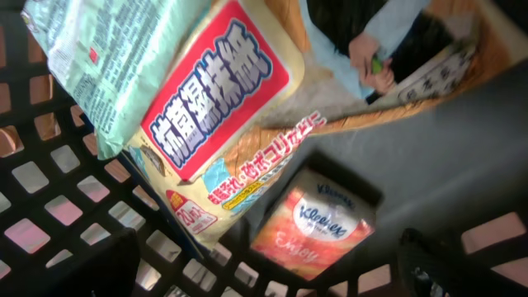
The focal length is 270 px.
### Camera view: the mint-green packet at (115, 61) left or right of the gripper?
I'm going with left.

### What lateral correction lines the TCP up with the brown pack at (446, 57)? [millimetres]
Approximately 58mm right.

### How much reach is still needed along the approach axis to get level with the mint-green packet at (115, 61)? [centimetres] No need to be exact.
About 4cm along the axis.

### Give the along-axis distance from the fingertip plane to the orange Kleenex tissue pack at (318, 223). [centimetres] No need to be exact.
5cm ahead.

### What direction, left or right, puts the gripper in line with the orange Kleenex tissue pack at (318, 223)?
It's right for the orange Kleenex tissue pack at (318, 223).

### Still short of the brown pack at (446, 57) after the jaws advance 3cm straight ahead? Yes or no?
No.

